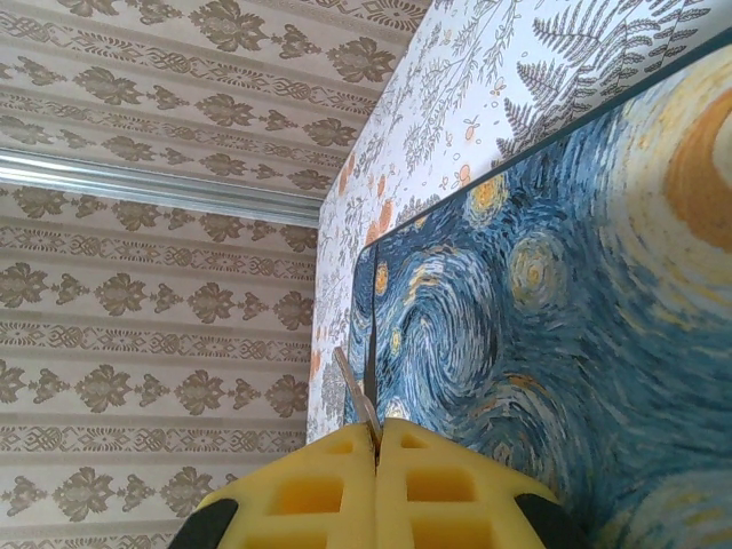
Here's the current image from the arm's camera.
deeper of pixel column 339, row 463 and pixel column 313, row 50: Pixel column 313, row 50.
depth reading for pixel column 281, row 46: 46 cm.
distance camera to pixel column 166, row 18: 43 cm.
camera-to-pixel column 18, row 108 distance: 57 cm.
